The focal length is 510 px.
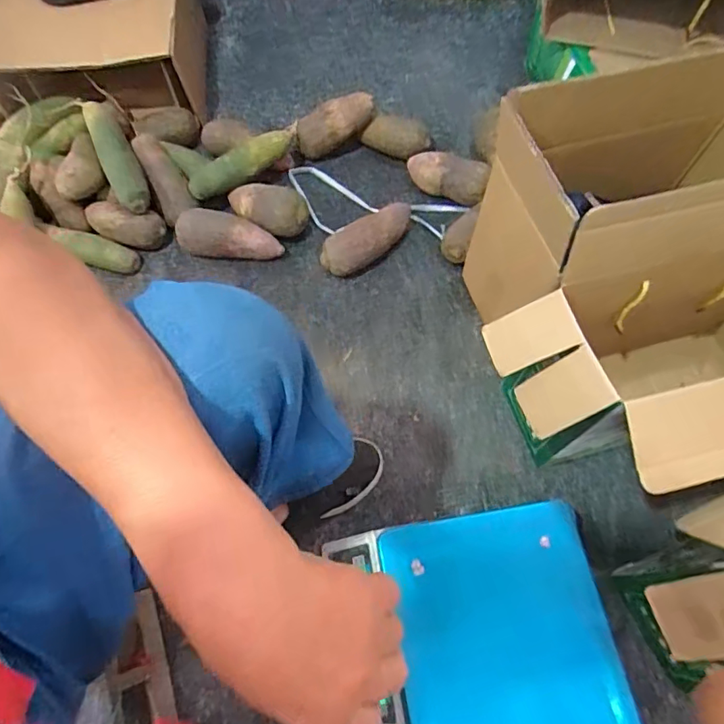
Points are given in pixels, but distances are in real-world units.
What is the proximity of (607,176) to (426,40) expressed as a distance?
1.999 feet

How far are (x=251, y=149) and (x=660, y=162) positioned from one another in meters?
0.630

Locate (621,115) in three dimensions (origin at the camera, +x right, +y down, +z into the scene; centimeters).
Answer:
(31.4, -29.8, 61.2)

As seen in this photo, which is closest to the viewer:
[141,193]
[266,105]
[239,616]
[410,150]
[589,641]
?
[239,616]

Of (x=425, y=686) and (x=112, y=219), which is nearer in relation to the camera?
(x=425, y=686)

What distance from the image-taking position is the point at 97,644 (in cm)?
36.7

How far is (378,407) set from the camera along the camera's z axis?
2.464 ft

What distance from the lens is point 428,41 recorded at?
1.090m

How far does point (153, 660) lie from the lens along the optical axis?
2.013 feet

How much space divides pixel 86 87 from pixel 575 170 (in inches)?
33.03

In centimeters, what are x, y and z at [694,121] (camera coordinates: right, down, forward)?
(42.9, -31.1, 65.3)

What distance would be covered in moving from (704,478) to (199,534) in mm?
472

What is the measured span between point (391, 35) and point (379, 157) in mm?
354

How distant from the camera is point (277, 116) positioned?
1024 millimetres

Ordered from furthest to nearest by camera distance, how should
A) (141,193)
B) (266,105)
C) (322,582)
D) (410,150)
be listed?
(266,105)
(410,150)
(141,193)
(322,582)

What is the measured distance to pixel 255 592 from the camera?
0.691 ft

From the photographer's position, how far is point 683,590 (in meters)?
0.435

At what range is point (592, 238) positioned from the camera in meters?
0.482

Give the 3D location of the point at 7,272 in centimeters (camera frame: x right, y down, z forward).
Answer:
(-17.3, -4.4, 24.7)

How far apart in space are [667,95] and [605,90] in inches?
3.84

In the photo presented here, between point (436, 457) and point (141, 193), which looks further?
point (141, 193)

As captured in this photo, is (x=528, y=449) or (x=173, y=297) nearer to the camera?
(x=173, y=297)

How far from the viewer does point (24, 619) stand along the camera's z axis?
1.094ft
